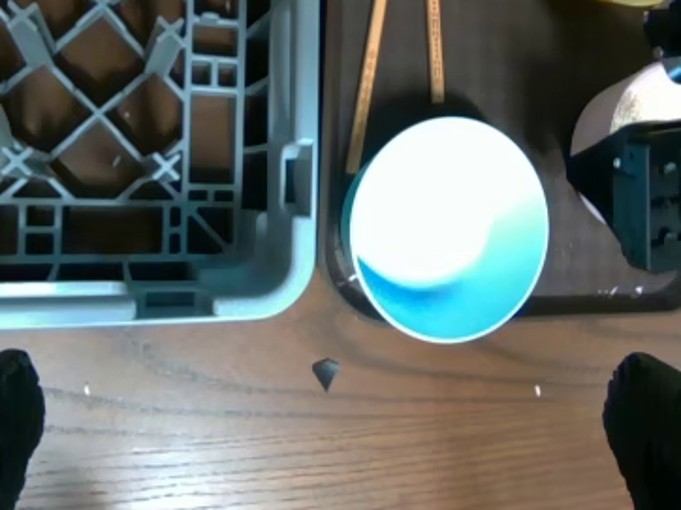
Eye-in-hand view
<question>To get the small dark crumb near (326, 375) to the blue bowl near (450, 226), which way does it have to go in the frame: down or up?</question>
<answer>Up</answer>
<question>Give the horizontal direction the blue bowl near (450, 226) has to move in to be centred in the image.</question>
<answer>Left</answer>
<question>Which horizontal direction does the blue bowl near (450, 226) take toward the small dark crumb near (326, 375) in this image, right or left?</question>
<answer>Left</answer>
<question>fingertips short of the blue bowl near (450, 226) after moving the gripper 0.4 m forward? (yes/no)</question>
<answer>No</answer>
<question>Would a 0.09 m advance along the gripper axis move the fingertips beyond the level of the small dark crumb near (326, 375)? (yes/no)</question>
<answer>No</answer>
